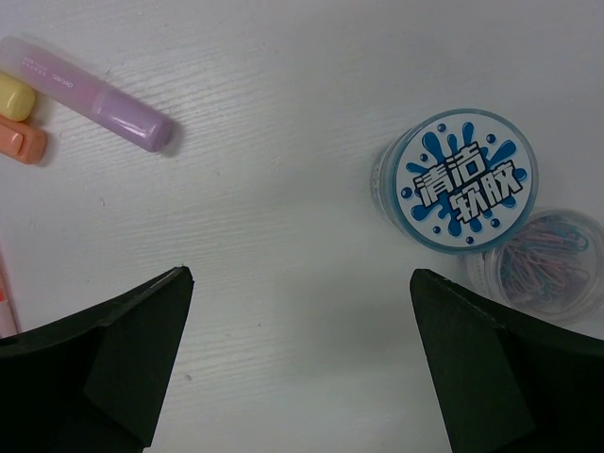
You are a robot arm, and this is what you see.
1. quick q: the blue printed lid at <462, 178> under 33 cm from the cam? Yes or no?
yes
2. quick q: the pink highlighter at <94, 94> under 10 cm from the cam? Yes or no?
no
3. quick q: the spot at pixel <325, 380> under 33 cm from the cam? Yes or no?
yes
